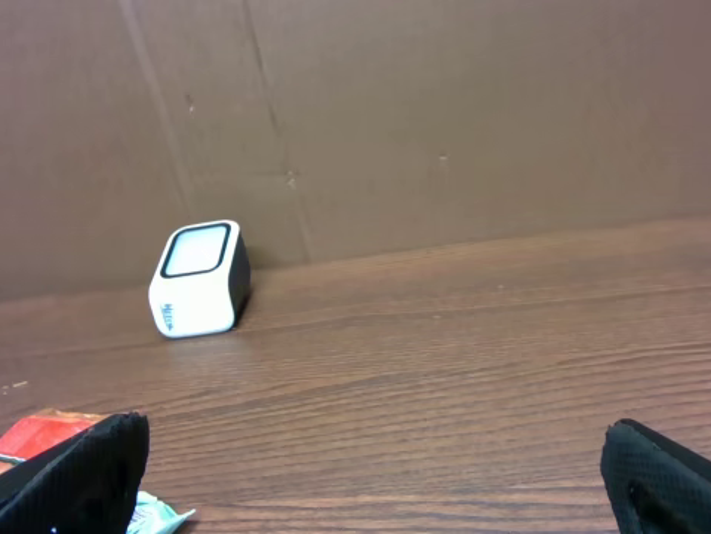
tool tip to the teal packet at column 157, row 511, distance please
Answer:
Distance is 28.2 centimetres.
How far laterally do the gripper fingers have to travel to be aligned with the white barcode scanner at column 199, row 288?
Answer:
Estimate: 18.7 centimetres to the left.
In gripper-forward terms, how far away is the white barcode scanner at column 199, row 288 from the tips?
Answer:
Looks like 37.5 centimetres.
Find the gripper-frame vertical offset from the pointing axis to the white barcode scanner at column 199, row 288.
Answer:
It's 16.0 centimetres down in the gripper's frame.
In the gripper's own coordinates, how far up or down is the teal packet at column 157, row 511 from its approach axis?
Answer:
Shift 20.0 centimetres down.
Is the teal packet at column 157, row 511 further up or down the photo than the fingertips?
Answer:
In the photo, the teal packet at column 157, row 511 appears further down.
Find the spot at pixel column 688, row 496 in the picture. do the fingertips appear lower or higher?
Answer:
The fingertips are higher in the picture.
